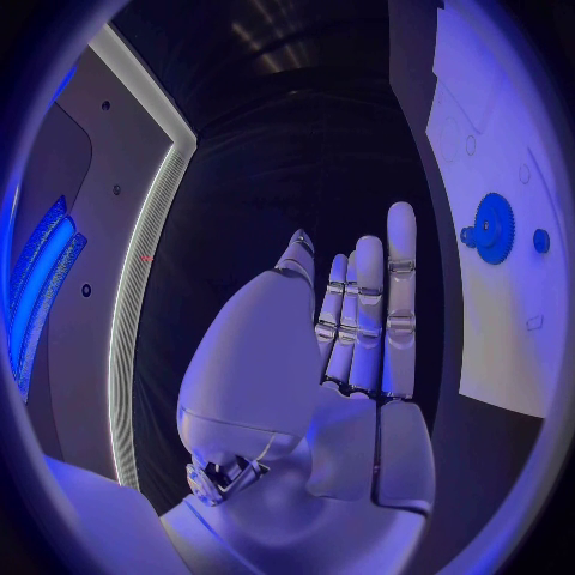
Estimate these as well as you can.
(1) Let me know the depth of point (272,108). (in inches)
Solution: Estimated at 40.1 in.
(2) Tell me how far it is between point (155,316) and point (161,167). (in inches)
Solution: About 45.0 in.
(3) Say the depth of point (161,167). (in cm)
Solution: I'd say 111.6 cm.
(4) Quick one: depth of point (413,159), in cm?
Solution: 59.7 cm or so.
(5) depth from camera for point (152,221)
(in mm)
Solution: 1127 mm, roughly.
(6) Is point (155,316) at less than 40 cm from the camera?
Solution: no
